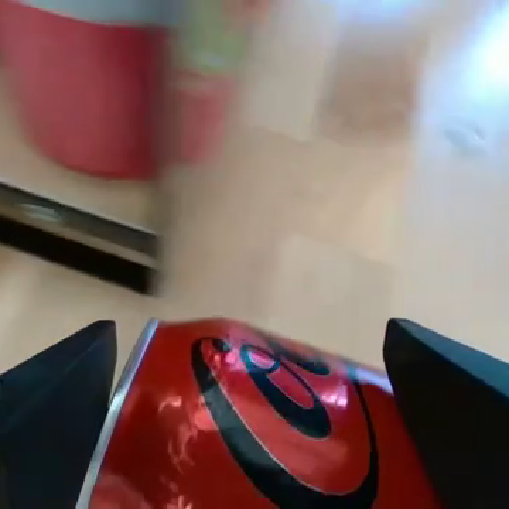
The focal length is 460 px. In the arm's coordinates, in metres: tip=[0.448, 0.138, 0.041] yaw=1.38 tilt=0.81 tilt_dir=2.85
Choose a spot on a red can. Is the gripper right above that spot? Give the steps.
Red can: at (255, 423)
Going straight down, the gripper lands at: (221, 379)
Gap right in the picture ≈ 0.000 m
Gap up in the picture ≈ -0.019 m
Picture right, in the arm's axes = (cos(yaw), sin(yaw)) = (cos(1.38), sin(1.38)) = (0.190, 0.982)
Picture up, in the arm's axes = (-sin(yaw), cos(yaw)) = (-0.982, 0.190)
Move = gap right * picture right + gap up * picture up = 0.000 * (0.190, 0.982) + (-0.019) * (-0.982, 0.190) = (0.019, -0.004) m
Goal = tip + move = (0.448, 0.138) + (0.019, -0.004) = (0.467, 0.134) m
Length of the move = sqrt(0.019^2 + (-0.004)^2) = 0.019 m
Lined up (within 0.02 m)? 0.019 < 0.02, so yes
